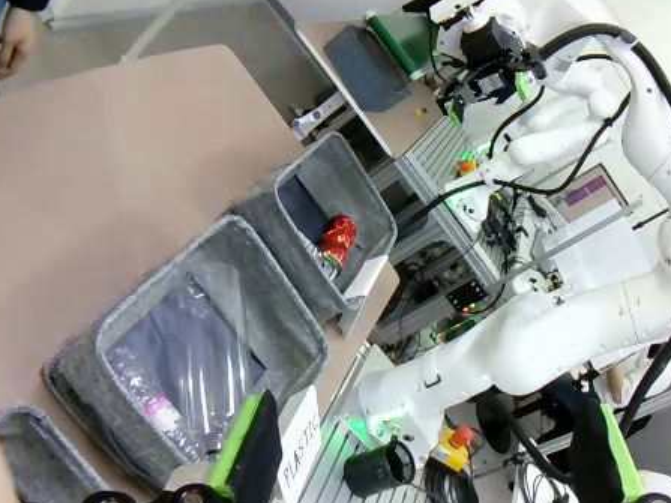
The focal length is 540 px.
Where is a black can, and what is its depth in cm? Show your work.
Location: (385, 467)
Edge pixels: (347, 484), (411, 457)
Span in pixels = sqrt((411 - 347)^2 + (484 - 457)^2) = 69 px
Physical span ≈ 12.5 cm
Depth = focal length * physical span / span in pixels = 540 * 12.5 / 69 = 97.8 cm
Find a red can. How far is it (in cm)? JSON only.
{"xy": [338, 240], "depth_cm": 86.5}
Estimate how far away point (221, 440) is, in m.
0.58
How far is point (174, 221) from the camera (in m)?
0.69
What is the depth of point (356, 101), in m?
1.84
